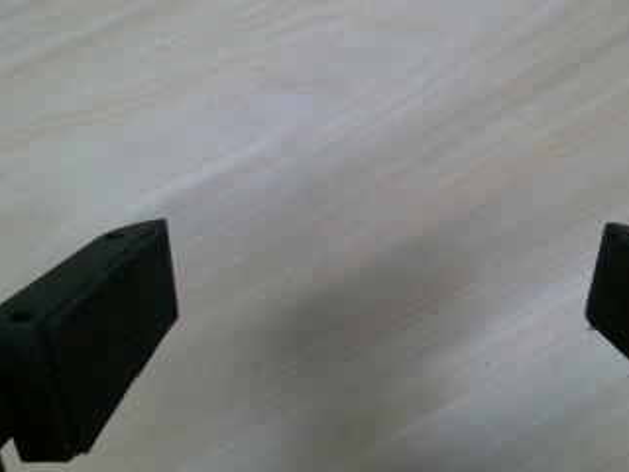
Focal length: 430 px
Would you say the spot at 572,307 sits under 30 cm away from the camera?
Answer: Yes
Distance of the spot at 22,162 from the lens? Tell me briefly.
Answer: That's 15.3 cm.
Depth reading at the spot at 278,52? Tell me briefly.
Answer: Looks like 15.0 cm.
